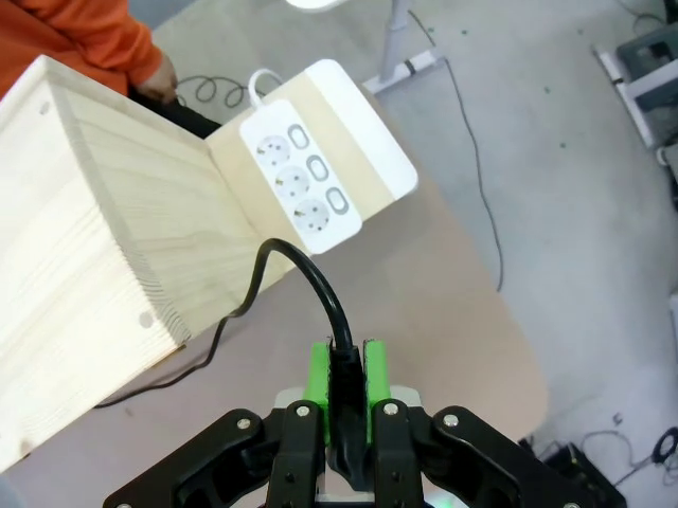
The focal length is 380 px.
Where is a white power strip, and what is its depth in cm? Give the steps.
Pixel: (316, 203)
Endpoints: (273, 191), (326, 159)
Span in the image = √((326 - 273)² + (191 - 159)²) = 62 px
Real span ≈ 6.8 cm
Depth = focal length × real span / span in the image = 380 × 6.8 / 62 = 41.7 cm
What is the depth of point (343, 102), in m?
0.436
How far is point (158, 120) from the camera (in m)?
0.322
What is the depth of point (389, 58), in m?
1.134
